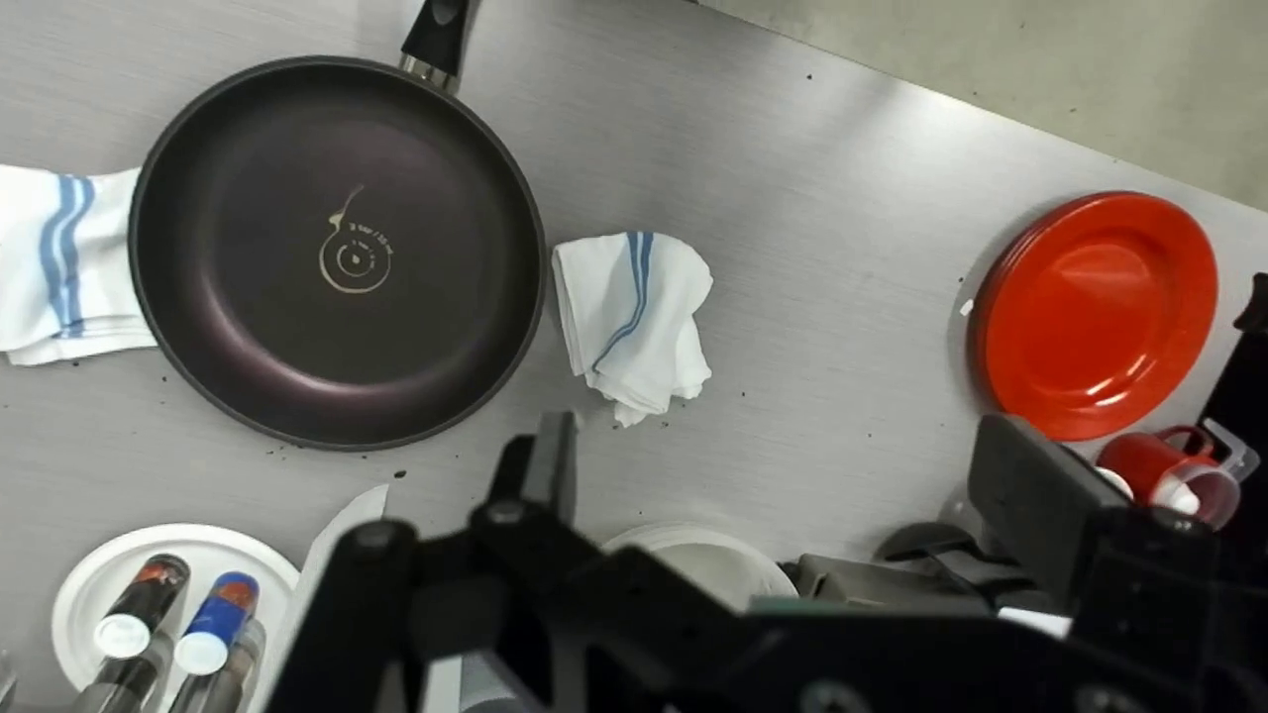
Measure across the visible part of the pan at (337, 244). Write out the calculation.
Actual size ≈ 31.5 cm
Endpoints: (272, 62), (402, 444)
Size in pixels = sqrt((402 - 272)^2 + (444 - 62)^2) = 404 px
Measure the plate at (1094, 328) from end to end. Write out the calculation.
Actual size ≈ 25.5 cm
Endpoints: (998, 403), (1199, 226)
Size in pixels = sqrt((1199 - 998)^2 + (403 - 226)^2) = 268 px
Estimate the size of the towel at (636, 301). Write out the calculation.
Actual size ≈ 16.4 cm
Endpoints: (626, 233), (653, 413)
Size in pixels = sqrt((653 - 626)^2 + (413 - 233)^2) = 182 px
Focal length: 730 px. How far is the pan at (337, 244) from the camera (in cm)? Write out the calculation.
Depth = focal length * actual size / size in pixels = 730 * 31.5 / 404 = 56.9 cm
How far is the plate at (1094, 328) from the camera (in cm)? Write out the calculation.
Depth = focal length * actual size / size in pixels = 730 * 25.5 / 268 = 69.5 cm
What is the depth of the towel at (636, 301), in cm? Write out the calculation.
Depth = focal length * actual size / size in pixels = 730 * 16.4 / 182 = 65.8 cm
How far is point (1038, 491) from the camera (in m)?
0.136
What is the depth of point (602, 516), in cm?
72.7
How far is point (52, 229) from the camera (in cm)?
54.5
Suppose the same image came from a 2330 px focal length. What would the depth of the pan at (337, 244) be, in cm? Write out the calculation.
Depth = focal length * actual size / size in pixels = 2330 * 31.5 / 404 = 181.7 cm
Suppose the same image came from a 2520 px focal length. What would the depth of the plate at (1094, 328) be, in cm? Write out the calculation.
Depth = focal length * actual size / size in pixels = 2520 * 25.5 / 268 = 239.8 cm
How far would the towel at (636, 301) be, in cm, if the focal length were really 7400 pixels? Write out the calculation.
Depth = focal length * actual size / size in pixels = 7400 * 16.4 / 182 = 666.8 cm
